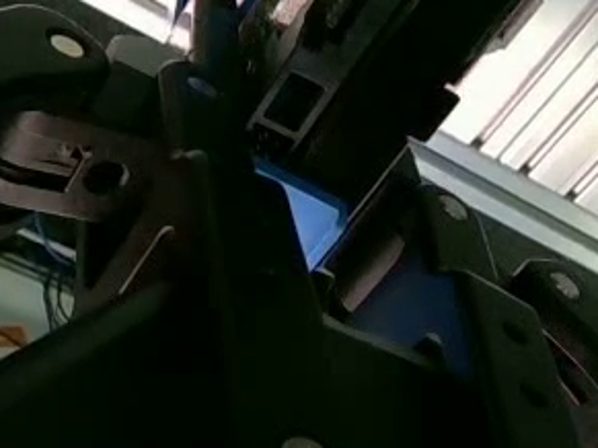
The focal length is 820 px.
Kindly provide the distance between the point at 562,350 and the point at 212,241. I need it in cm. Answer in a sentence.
A string stretched from the point at 562,350 to the point at 212,241 would measure 6.0 cm.
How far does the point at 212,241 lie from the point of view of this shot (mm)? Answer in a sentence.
From the viewpoint of this photo, the point at 212,241 is 89 mm away.
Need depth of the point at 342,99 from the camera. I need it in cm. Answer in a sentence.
The z-distance from the camera to the point at 342,99 is 13.0 cm.
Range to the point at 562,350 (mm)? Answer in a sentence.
The point at 562,350 has a depth from the camera of 122 mm.
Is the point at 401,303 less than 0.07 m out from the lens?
No.
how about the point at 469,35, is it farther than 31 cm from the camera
No.
